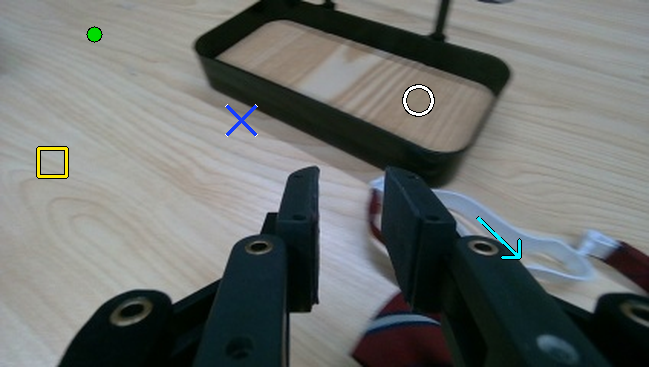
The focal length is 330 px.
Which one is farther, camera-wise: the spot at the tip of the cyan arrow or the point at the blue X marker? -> point at the blue X marker
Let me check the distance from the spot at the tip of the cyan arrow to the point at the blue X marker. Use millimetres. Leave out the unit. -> 183
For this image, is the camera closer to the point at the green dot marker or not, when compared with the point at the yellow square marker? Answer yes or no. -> no
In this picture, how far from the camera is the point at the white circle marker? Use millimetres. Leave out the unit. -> 217
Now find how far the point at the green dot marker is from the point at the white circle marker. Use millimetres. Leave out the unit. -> 304
